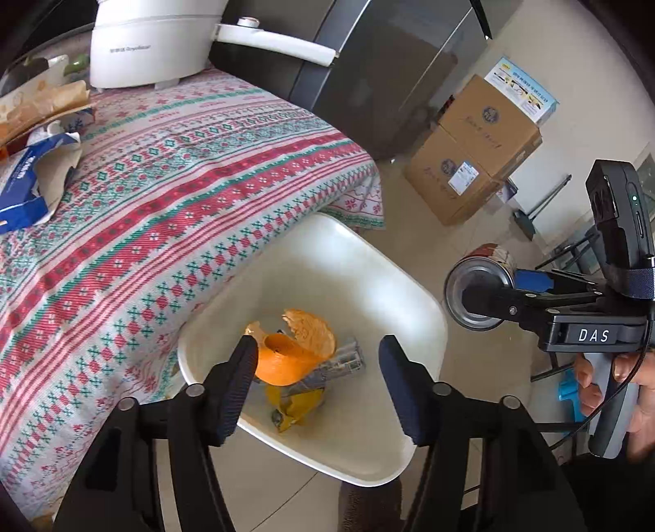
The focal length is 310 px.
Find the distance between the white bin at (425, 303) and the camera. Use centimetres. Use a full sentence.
In camera coordinates, the white bin at (425, 303) has a depth of 28.5 centimetres.
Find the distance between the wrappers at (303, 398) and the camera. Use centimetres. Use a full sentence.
In camera coordinates, the wrappers at (303, 398) has a depth of 34.4 centimetres.
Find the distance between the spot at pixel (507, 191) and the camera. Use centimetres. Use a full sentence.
In camera coordinates, the spot at pixel (507, 191) has a depth of 175.4 centimetres.
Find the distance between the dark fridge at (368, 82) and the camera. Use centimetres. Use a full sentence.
In camera coordinates, the dark fridge at (368, 82) has a depth of 45.0 centimetres.
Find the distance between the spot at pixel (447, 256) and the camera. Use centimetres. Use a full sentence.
In camera coordinates, the spot at pixel (447, 256) has a depth of 86.7 centimetres.
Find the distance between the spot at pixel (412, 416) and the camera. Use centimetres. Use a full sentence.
In camera coordinates, the spot at pixel (412, 416) has a depth of 6.3 centimetres.
